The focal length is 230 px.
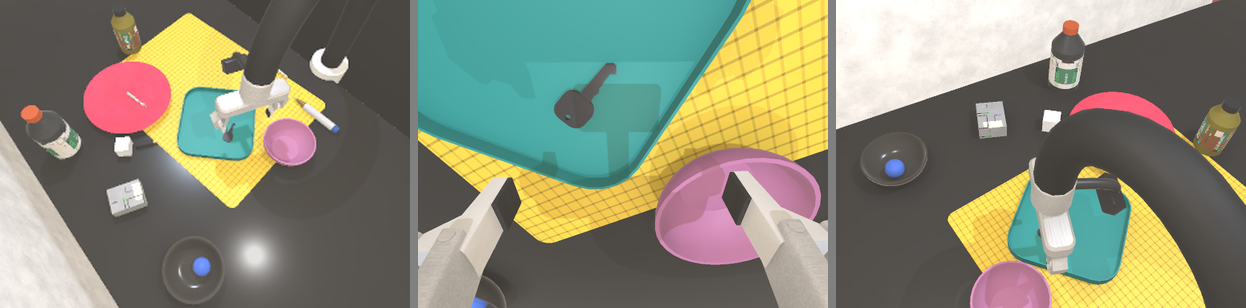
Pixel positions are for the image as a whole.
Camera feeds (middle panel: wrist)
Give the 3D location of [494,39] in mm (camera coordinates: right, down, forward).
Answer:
(-72, -64, 127)

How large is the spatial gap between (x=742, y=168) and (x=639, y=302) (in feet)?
0.837

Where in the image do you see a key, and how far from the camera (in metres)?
[582, 99], 0.144 metres

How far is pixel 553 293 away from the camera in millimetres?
307

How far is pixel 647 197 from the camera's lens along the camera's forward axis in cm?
20.2

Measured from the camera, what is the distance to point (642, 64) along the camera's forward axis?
135 millimetres

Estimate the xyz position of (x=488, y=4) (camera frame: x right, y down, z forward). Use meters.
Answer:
(-0.070, -0.078, 0.118)

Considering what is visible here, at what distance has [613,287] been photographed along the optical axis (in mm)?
296

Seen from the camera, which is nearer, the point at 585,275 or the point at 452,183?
the point at 452,183

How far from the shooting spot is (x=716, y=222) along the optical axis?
20.4 centimetres

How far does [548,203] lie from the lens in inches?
8.11

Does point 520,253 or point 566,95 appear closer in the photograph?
point 566,95

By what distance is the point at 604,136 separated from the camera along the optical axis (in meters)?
0.162

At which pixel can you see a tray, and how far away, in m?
(551, 52), 0.131 m

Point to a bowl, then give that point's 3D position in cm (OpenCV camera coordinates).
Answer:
[704, 210], at (7.4, 5.1, 20.5)

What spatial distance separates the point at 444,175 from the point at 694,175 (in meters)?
0.199

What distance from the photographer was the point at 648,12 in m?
0.119

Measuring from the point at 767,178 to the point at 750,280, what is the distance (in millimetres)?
186

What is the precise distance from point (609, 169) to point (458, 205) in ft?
0.490

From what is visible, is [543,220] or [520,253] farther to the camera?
[520,253]
